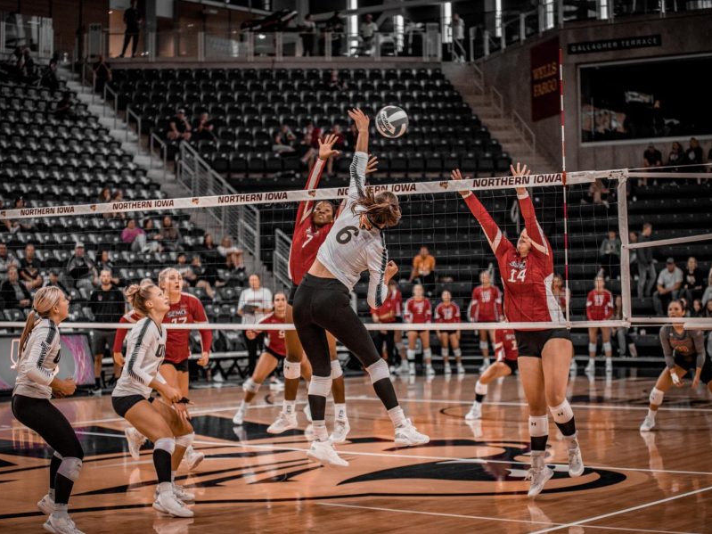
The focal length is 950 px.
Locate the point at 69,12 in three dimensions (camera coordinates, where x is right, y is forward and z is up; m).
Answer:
(-9.64, 32.00, 8.57)

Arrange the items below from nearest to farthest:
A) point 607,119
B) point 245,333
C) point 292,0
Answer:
point 245,333 < point 607,119 < point 292,0

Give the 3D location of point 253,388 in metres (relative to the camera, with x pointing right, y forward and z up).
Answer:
(-1.26, 11.77, -1.50)

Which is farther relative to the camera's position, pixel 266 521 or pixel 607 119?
pixel 607 119

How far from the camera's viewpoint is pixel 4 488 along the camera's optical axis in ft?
26.1

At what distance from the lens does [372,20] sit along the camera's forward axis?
32.7 metres

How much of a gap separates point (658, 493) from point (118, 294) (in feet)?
35.5

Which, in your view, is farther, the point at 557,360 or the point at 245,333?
the point at 245,333

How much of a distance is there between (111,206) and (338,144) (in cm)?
1450

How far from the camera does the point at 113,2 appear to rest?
3292 cm

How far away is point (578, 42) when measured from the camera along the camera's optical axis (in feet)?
85.0

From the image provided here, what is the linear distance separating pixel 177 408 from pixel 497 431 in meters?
5.17

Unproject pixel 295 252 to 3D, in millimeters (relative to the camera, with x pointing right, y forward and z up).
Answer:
(-581, 9143, 137)

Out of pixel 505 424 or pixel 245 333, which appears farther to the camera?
pixel 245 333

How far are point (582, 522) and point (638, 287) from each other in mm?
14607

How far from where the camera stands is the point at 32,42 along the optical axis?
2792cm

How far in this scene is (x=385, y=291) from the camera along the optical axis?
6.73 m

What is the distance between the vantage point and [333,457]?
717 centimetres

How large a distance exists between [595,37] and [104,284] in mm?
16019

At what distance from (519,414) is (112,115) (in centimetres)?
1764

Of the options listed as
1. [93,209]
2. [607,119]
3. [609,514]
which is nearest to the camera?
[609,514]

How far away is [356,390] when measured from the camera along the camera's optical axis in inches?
652

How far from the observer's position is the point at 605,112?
26240 millimetres
